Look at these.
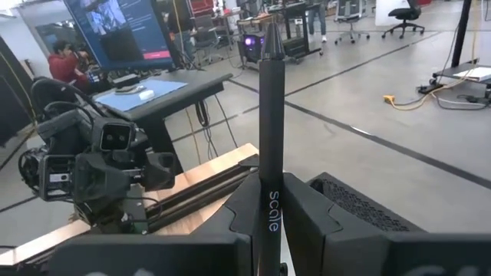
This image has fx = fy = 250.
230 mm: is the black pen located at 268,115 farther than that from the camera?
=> no
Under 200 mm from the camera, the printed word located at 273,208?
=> yes
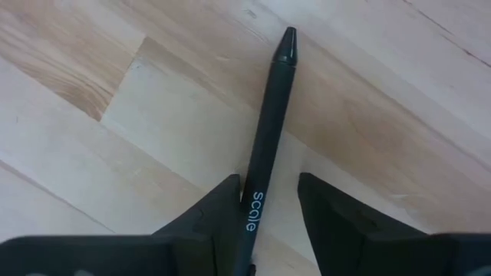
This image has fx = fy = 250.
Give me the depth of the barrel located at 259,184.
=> 98 mm
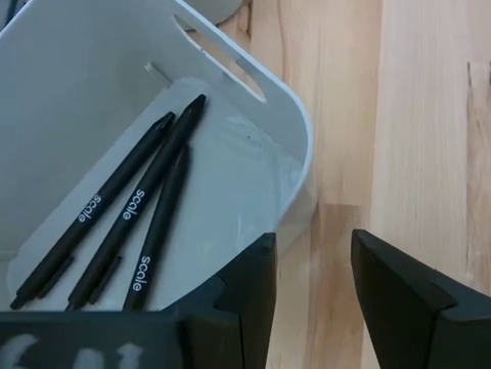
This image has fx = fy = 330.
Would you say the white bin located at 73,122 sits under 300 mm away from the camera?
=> yes
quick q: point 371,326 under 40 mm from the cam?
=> no
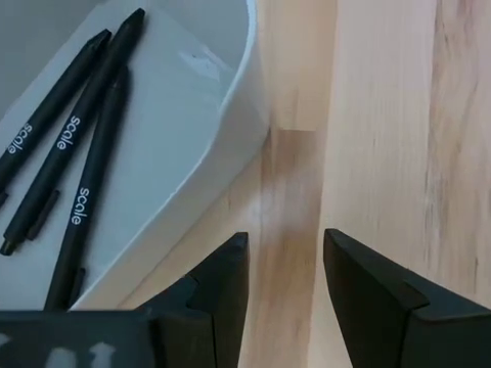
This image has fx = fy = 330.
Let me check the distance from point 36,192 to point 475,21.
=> 218 mm
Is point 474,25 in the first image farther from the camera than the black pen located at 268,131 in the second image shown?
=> yes
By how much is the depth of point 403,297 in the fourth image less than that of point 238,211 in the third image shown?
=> 113 mm
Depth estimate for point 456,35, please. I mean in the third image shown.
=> 159 mm
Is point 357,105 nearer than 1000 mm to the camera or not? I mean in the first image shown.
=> no
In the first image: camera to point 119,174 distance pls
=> 321 mm
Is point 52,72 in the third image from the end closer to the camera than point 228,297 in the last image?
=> no
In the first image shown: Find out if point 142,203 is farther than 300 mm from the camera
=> yes
